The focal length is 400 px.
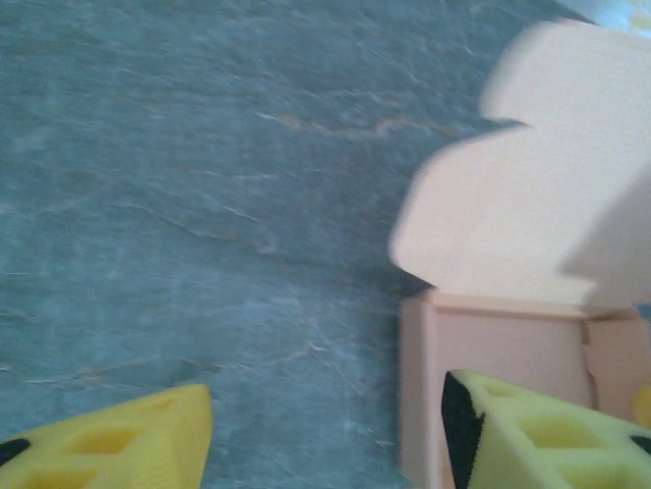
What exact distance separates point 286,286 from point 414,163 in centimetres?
14.8

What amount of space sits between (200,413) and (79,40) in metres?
0.29

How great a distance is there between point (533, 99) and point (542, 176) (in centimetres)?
4.2

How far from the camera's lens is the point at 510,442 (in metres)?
0.06

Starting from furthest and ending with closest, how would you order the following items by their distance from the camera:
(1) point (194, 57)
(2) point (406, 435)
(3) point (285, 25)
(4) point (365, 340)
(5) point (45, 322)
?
(3) point (285, 25), (1) point (194, 57), (4) point (365, 340), (2) point (406, 435), (5) point (45, 322)

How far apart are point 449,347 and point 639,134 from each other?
159 mm

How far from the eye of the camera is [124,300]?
229mm

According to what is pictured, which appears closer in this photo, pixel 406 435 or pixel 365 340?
pixel 406 435

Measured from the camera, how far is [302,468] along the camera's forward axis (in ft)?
0.75

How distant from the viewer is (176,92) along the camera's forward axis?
278 millimetres

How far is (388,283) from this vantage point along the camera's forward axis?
0.924ft

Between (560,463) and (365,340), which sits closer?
(560,463)

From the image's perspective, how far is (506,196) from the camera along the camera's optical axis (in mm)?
195

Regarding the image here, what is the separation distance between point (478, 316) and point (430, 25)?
10.89 inches

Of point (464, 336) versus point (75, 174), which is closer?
point (75, 174)

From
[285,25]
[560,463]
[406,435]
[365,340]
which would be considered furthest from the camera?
[285,25]

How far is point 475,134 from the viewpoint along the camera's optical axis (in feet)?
1.15

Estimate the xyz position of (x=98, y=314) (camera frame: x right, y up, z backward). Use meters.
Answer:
(-0.125, -0.039, -0.223)

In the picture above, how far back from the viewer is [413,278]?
289 millimetres

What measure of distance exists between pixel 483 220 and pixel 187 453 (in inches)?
6.93

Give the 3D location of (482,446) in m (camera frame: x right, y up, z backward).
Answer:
(0.028, -0.035, -0.069)

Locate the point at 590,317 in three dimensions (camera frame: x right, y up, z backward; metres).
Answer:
(0.192, -0.051, -0.282)

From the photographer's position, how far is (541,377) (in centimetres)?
27.9
